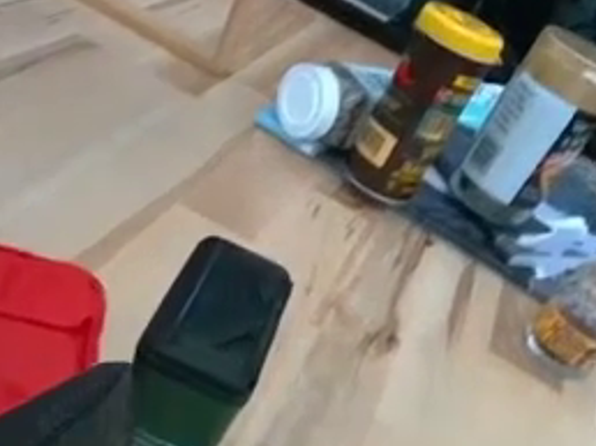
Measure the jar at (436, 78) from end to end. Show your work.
True size ≈ 11.4 cm
Opposite edges: (372, 197), (471, 14)
Apparent size = sqrt((471 - 372)^2 + (197 - 14)^2) = 208 px
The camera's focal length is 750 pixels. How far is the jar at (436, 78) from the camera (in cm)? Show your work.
Depth = focal length * true size / apparent size = 750 * 11.4 / 208 = 41.1 cm
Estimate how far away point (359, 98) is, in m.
0.450
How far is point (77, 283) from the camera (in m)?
0.188
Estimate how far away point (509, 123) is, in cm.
44.0
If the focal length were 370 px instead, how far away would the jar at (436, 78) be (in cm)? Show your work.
Depth = focal length * true size / apparent size = 370 * 11.4 / 208 = 20.3 cm
